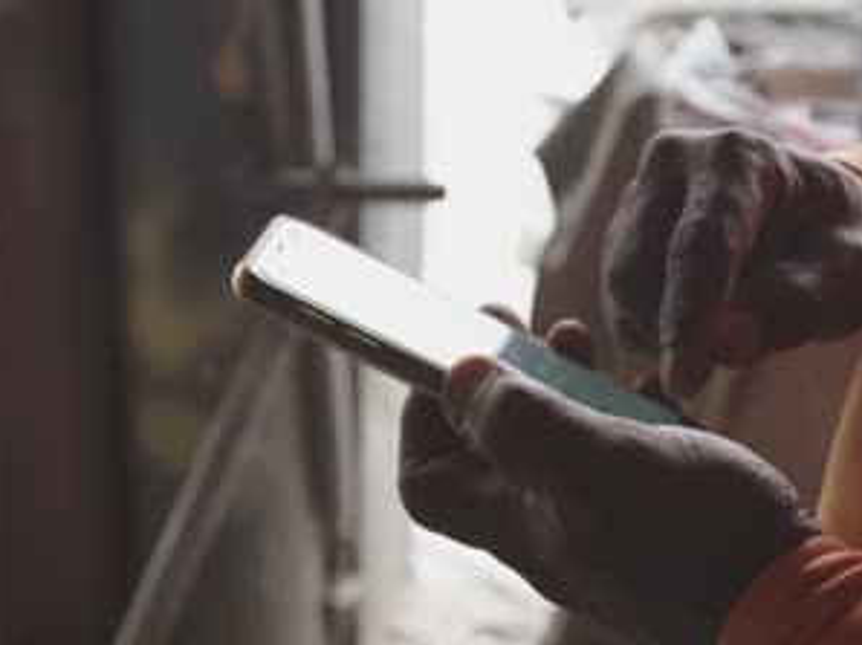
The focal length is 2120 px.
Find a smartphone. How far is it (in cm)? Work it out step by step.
Position in the image: (406, 322)
Edges: (244, 258), (678, 420)
Size in pixels = √((678 - 244)² + (420 - 258)²) = 463 px
True size ≈ 14.0 cm
Distance from the camera = focal length × true size / size in pixels = 2120 × 14.0 / 463 = 64.1 cm
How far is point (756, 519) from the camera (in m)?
0.55
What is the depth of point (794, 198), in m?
0.65
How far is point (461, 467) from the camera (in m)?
0.61
